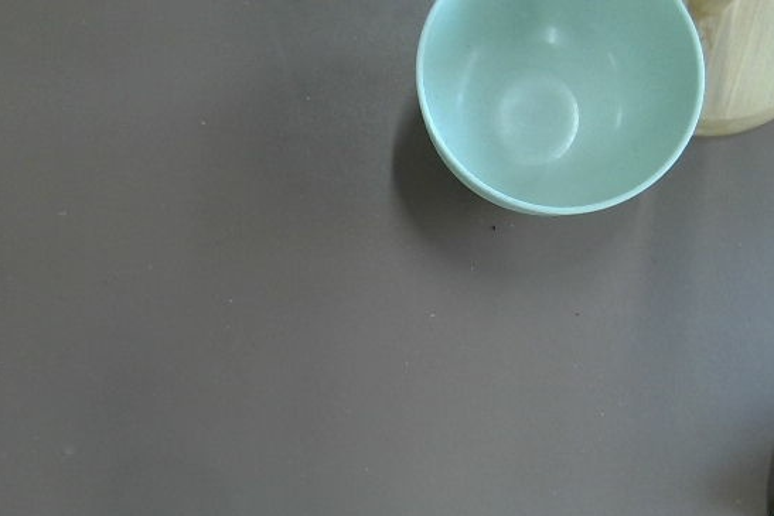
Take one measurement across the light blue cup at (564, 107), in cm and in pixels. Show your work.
Actual size ≈ 13.0 cm
Edge pixels: (420, 107), (699, 107)
Size in pixels = 699 − 420 = 279 px
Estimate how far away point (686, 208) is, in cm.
35.8
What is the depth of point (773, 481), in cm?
35.1
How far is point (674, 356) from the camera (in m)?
0.354
